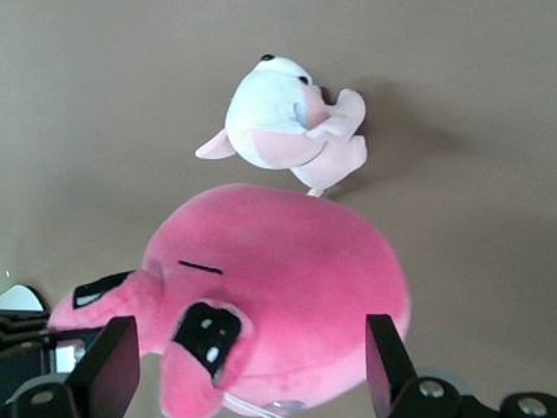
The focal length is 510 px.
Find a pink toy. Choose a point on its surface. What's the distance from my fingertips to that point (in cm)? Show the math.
Where the fingertips would meet: pixel (250, 333), depth: about 16.4 cm
Pink toy: pixel (252, 291), depth: about 28.7 cm
Ahead = object depth - fingertip depth = 28.7 - 16.4 = 12.3 cm
Right of the fingertips: about -0.7 cm
Down from the fingertips: about 2.1 cm
Straight-line distance = sqrt(ahead^2 + right^2 + down^2) = sqrt(12.3^2 + (-0.7)^2 + 2.1^2) = 12.5 cm
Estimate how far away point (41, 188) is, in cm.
98.1
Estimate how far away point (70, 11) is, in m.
0.863
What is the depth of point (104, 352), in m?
0.135
